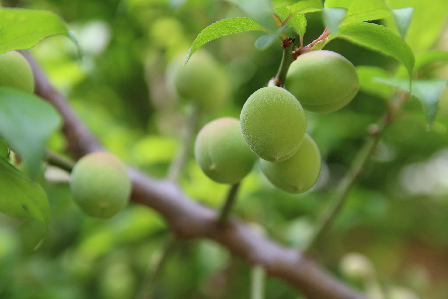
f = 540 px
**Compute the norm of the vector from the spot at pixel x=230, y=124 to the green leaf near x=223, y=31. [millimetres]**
72 millimetres

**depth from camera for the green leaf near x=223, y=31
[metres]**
0.251 metres

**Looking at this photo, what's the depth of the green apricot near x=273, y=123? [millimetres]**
253 millimetres

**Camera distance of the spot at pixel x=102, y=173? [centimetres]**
33.4 centimetres

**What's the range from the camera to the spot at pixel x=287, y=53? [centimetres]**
25.9 centimetres

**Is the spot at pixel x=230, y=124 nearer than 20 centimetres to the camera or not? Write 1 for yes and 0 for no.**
0

